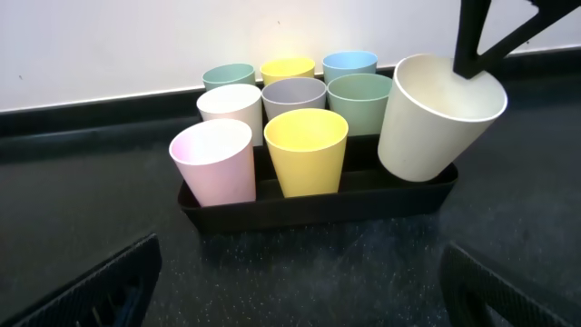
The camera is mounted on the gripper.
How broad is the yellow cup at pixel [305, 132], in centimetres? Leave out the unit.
6.3
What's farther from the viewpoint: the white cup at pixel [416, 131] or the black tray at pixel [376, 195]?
black tray
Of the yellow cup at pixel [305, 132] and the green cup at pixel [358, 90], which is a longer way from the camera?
green cup
